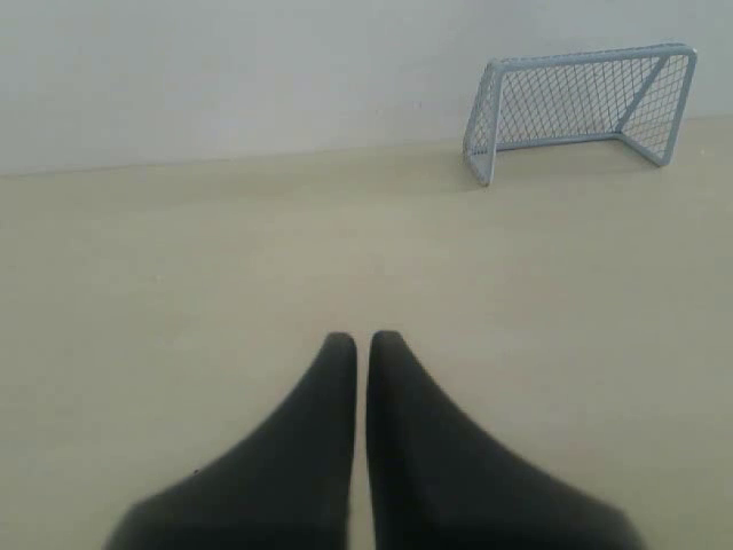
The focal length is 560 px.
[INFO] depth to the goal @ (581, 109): 26 inches.
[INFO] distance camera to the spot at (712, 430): 13 inches.
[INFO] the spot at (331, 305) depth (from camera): 17 inches.
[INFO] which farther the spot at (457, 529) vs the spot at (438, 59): The spot at (438, 59).
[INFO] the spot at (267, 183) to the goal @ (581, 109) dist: 15 inches.
